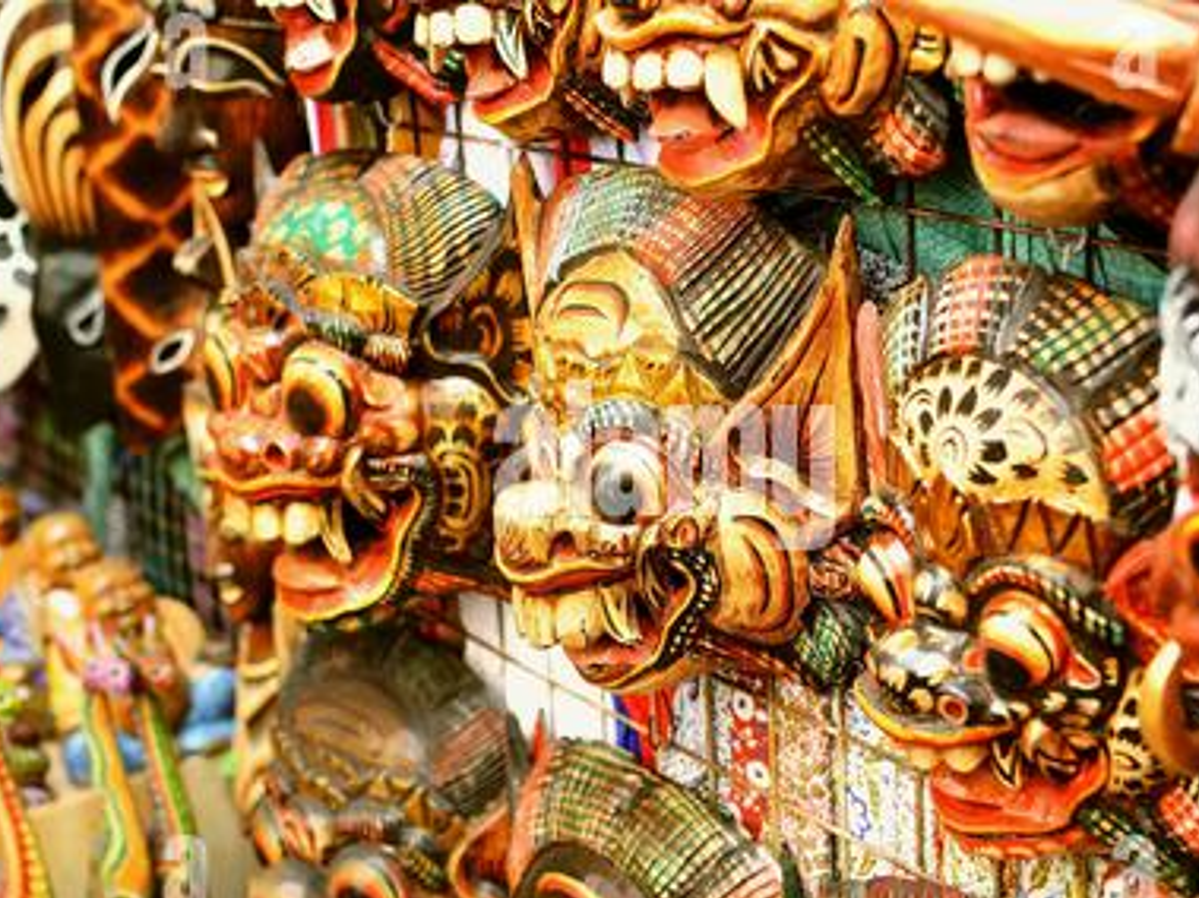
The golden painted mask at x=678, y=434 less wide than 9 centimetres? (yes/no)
No.
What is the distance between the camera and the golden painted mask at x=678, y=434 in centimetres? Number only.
107.1
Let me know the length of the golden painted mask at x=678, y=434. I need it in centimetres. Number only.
18.0
